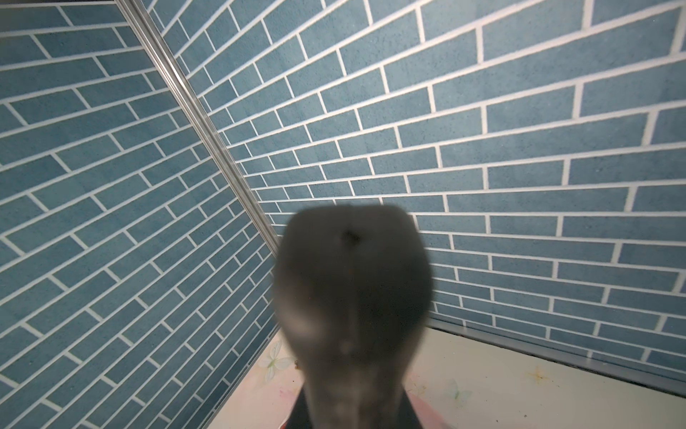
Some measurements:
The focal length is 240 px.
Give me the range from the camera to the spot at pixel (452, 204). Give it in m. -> 0.424 m
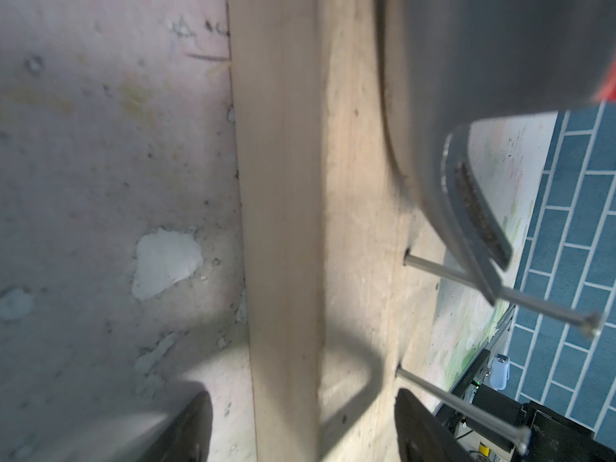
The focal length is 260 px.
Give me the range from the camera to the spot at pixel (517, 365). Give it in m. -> 0.596 m
